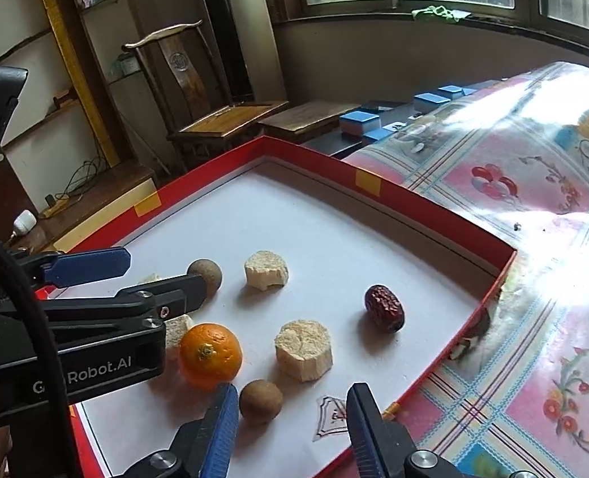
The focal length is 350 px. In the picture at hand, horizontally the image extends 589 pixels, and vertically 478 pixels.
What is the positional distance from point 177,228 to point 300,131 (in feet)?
3.447

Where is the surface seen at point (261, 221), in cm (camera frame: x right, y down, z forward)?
(-2.6, -1.4, 28.0)

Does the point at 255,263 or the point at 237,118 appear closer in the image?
the point at 255,263

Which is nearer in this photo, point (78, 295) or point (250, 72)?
point (78, 295)

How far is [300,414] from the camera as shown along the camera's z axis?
0.507ft

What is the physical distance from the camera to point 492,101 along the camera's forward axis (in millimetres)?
345

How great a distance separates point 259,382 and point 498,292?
0.161 m

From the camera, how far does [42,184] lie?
5.227 feet

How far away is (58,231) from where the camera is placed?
4.642 feet

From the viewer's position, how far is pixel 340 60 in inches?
63.49

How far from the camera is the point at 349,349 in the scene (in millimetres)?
180

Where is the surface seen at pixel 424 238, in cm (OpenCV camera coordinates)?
(9.3, -0.3, 24.0)

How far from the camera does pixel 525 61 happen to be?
94.5cm

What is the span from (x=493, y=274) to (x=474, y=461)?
12.2 cm

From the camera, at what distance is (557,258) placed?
212mm

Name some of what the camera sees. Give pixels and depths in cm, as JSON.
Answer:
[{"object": "orange", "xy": [209, 355], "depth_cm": 15.7}]

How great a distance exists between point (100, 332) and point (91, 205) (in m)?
1.716
